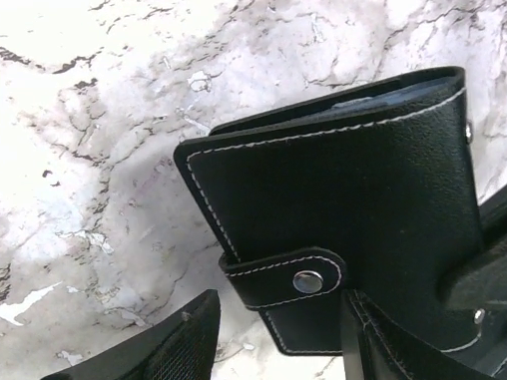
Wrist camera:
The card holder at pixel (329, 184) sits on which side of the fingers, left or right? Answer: right
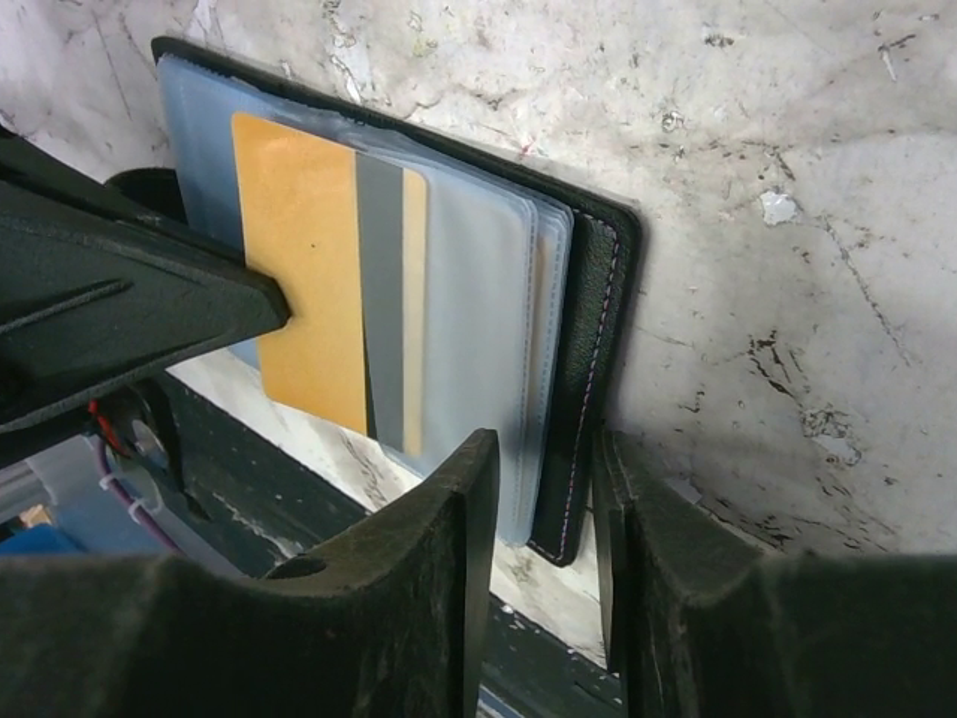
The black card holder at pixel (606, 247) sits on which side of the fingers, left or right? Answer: right
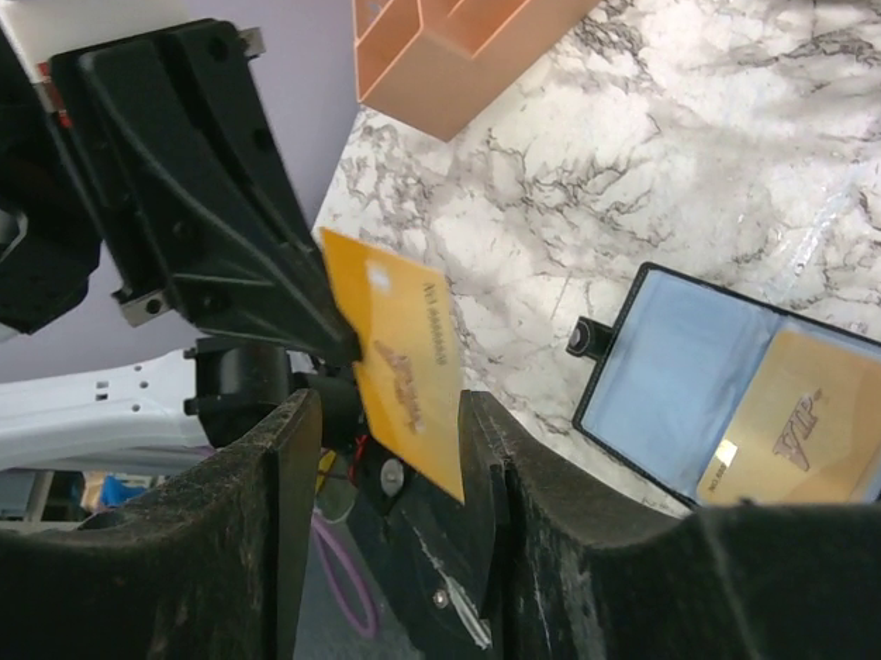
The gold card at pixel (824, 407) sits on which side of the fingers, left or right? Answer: right
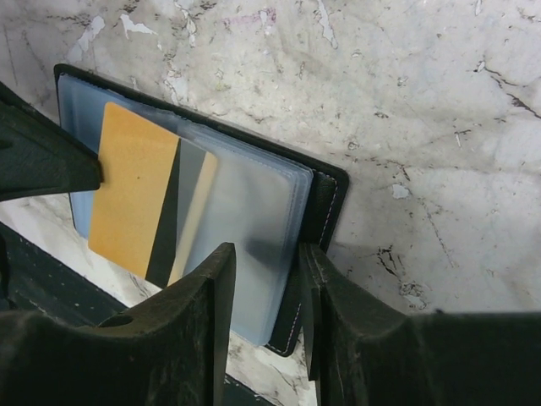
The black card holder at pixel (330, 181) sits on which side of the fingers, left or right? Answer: right
